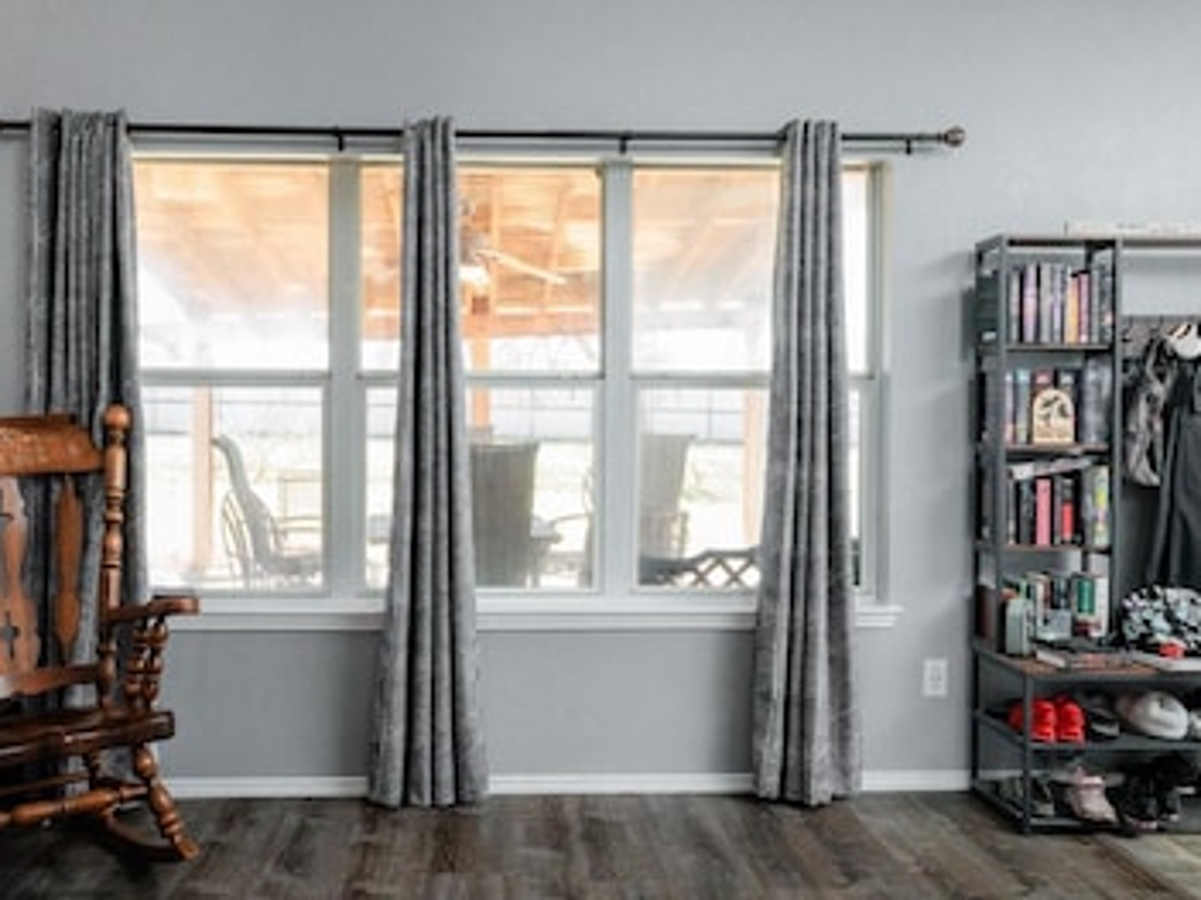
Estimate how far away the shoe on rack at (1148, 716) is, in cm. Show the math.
Endpoints: (1115, 706), (1191, 723)
Real span ~ 22.9 cm
Apparent span = sqrt((1191 - 1115)**2 + (723 - 706)**2) = 78 px
Focal length ~ 1150 px
Depth = focal length * real span / apparent span = 1150 * 22.9 / 78 = 337.6 cm
